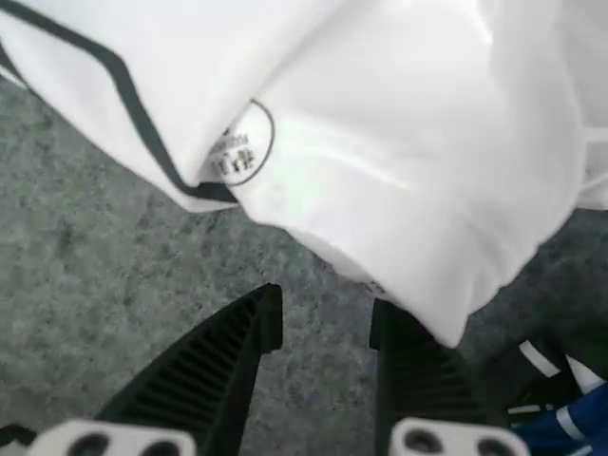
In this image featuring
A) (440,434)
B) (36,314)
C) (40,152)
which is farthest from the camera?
(36,314)

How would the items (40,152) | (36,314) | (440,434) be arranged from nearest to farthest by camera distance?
(440,434), (40,152), (36,314)

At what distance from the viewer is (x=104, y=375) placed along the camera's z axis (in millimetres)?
176

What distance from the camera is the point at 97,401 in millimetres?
181

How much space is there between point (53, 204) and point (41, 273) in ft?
0.093

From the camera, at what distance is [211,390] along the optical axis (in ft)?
0.292

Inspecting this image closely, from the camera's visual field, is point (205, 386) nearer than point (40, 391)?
Yes

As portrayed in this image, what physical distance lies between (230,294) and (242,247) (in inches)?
0.80

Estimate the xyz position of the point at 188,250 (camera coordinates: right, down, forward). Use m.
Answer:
(-0.046, 0.008, 0.157)

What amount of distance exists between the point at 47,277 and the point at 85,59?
0.265 ft

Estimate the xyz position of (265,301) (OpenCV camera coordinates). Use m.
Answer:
(-0.013, 0.021, 0.120)

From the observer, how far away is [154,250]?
6.15 inches

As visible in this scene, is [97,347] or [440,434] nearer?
[440,434]

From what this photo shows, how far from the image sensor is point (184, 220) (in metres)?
0.152

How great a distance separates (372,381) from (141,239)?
0.110 meters

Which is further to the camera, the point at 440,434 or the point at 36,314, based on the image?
the point at 36,314

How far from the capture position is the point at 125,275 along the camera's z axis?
0.160 m

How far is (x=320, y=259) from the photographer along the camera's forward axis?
160mm

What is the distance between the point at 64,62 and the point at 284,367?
0.439ft

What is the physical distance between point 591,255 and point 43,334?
8.41 inches

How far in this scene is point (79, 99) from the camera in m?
0.130

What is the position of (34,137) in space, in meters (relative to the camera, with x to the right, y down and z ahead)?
(-0.090, -0.030, 0.139)

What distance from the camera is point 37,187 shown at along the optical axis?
146 mm
